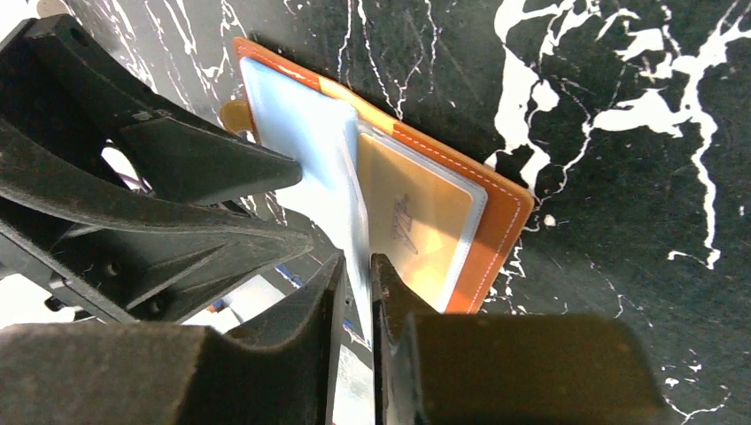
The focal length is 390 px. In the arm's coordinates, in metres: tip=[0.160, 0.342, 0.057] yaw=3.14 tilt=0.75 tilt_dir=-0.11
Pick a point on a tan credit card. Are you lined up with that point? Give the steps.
Tan credit card: pixel (423, 203)
Spot straight below the gripper: (411, 214)
Gap right in the picture ≈ 0.005 m
Gap up in the picture ≈ 0.010 m
Picture right, in the arm's axes = (cos(yaw), sin(yaw)) = (cos(3.14), sin(3.14)) = (-1.000, 0.002)
Picture up, in the arm's axes = (-sin(yaw), cos(yaw)) = (-0.002, -1.000)
Move = gap right * picture right + gap up * picture up = 0.005 * (-1.000, 0.002) + 0.010 * (-0.002, -1.000) = (-0.005, -0.010) m
Target = tip + move = (0.160, 0.342) + (-0.005, -0.010) = (0.155, 0.332) m
Distance to move = sqrt((-0.005)^2 + (-0.010)^2) = 0.011 m
Lined up (within 0.02 m)? 0.011 < 0.02, so yes
